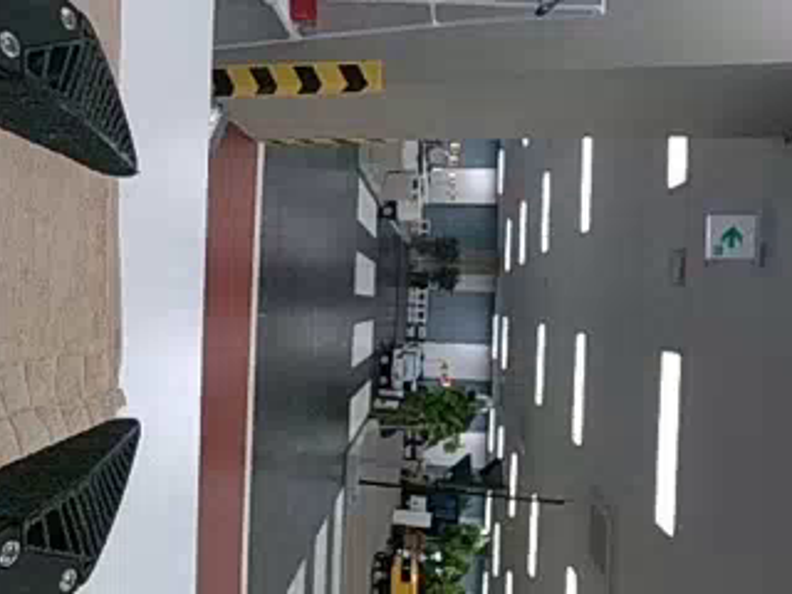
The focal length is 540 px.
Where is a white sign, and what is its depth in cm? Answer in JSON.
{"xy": [731, 228], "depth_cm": 270.3}
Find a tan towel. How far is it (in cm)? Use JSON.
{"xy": [18, 209], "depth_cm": 31.9}
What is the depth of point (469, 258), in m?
11.59
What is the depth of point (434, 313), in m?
11.75
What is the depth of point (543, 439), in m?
7.98
